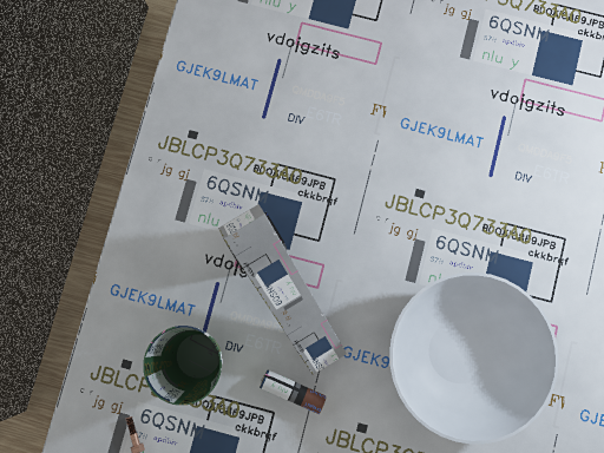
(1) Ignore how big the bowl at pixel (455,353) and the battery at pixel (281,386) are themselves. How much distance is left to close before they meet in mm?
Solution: 78
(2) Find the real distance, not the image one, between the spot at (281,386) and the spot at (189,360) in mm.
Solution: 105
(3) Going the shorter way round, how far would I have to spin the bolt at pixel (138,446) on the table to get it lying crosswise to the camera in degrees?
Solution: 72
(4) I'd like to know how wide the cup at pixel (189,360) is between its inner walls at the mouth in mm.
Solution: 71
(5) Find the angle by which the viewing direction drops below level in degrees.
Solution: 84
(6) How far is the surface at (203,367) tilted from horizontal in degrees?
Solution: 0
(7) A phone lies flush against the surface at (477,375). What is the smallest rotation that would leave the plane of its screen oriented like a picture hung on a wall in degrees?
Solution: 87
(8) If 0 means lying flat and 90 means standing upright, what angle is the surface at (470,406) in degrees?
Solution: 40
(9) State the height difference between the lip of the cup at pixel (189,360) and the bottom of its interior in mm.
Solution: 93
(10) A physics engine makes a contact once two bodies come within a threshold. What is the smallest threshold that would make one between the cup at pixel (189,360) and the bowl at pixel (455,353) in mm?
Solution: 167
